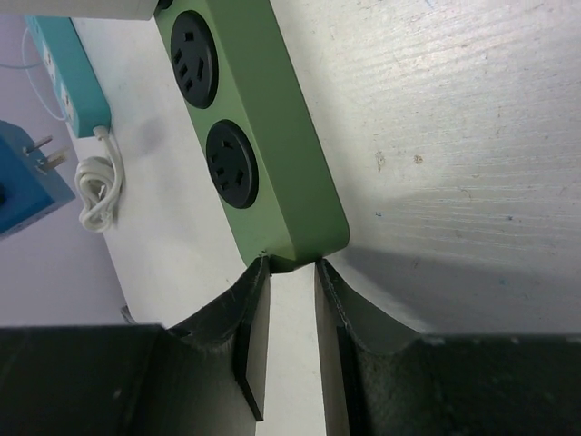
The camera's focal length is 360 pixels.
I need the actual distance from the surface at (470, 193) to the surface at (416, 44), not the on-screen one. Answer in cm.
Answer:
4.6
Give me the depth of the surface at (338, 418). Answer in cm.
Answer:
8.0
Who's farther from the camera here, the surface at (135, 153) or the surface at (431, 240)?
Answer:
surface at (135, 153)
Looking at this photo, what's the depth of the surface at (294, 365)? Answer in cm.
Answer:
22.2
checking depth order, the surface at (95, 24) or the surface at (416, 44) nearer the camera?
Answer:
surface at (416, 44)
